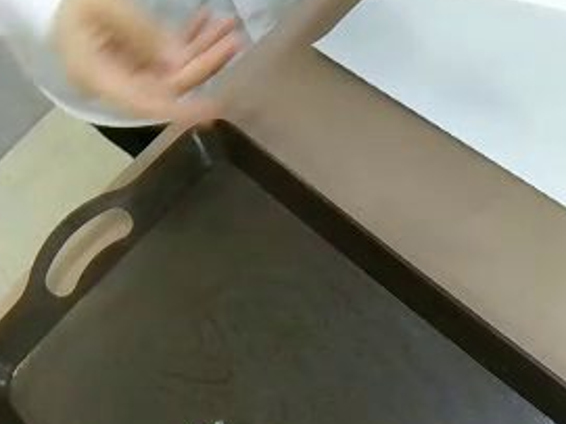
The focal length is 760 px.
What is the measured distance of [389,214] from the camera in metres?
0.528

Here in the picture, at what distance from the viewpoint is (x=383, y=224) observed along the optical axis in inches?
20.66

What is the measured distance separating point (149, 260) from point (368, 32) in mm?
252

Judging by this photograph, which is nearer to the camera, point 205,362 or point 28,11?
point 28,11

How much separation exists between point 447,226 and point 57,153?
4.722 feet

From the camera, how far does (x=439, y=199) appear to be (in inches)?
20.54

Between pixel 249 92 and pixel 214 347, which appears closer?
pixel 214 347

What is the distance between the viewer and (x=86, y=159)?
1746 millimetres

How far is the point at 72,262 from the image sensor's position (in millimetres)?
565

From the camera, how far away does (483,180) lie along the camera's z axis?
519 millimetres

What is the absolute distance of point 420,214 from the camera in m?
0.521

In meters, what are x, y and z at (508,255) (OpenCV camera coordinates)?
(0.150, 0.030, 0.490)

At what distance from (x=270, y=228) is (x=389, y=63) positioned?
0.539 ft

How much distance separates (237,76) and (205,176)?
0.315 ft

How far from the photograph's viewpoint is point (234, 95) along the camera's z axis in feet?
1.996

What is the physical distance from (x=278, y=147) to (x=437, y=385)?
0.722 ft

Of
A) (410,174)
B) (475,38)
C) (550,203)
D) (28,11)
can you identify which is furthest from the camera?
(475,38)

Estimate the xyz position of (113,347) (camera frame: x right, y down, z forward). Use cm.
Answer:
(-12.3, 9.7, 53.1)

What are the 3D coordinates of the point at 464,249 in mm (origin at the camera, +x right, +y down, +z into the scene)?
(123, 26, 502)

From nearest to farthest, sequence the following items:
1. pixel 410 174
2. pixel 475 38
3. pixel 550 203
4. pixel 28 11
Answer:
pixel 28 11 → pixel 550 203 → pixel 410 174 → pixel 475 38

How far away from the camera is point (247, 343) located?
507mm

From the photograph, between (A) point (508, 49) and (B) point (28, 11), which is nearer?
(B) point (28, 11)

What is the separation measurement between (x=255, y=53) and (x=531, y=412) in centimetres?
36.3
